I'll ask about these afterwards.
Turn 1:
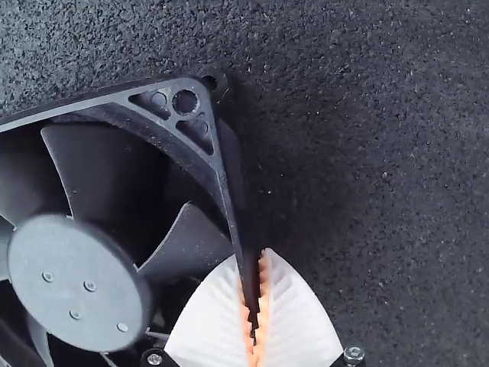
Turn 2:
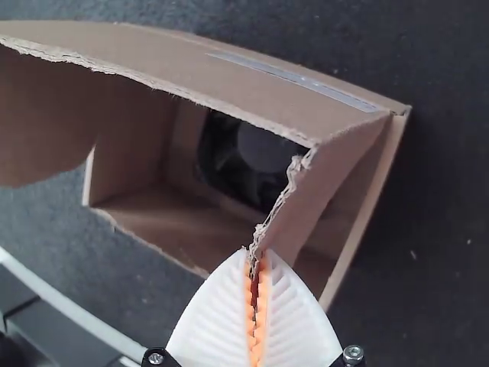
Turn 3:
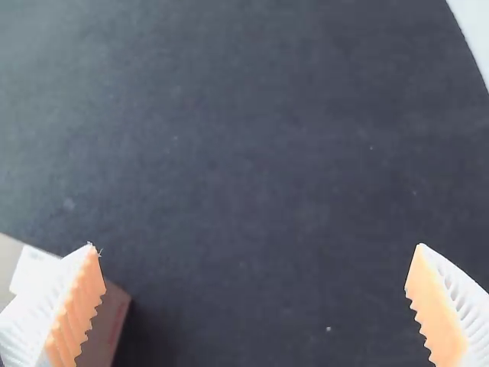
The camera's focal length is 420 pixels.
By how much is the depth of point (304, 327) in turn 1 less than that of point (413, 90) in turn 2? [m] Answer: 0.14 m.
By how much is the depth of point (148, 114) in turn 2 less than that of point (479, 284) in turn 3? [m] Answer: 0.06 m.
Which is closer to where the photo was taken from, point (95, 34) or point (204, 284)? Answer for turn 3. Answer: Point (204, 284).
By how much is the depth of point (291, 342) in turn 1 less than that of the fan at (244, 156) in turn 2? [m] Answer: 0.17 m.
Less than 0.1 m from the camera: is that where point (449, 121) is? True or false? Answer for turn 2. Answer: False.
